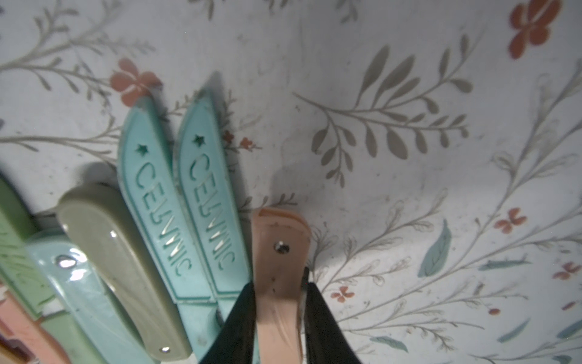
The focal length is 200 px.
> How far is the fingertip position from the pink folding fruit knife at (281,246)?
Around 3.2 cm, I'd say.
